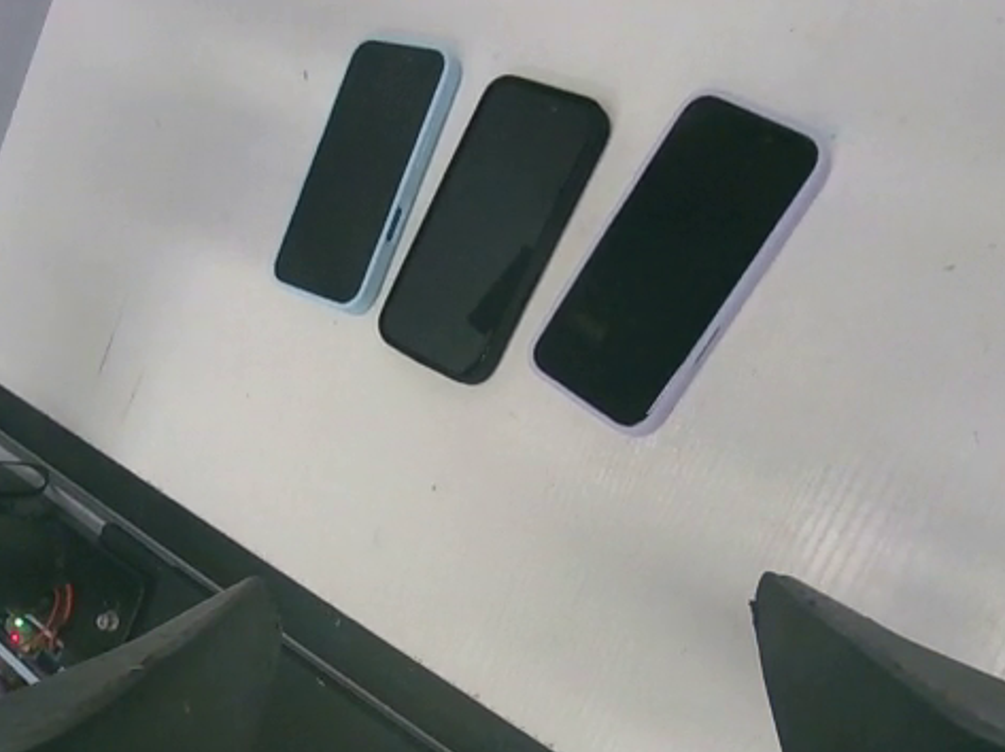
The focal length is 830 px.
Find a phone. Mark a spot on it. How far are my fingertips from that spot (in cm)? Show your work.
Where the fingertips would meet: at (515, 591), depth ≈ 14.9 cm
Phone: at (532, 143), depth ≈ 40.6 cm
Forward = object depth - fingertip depth = 40.6 - 14.9 = 25.7 cm
Right of the fingertips ≈ 0.6 cm
Down from the fingertips ≈ -18.9 cm
Distance = √(forward² + right² + down²) = √(25.7² + 0.6² + (-18.9)²) = 31.9 cm
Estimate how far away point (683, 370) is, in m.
0.36
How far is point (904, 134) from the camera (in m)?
0.34
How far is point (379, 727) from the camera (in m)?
0.42
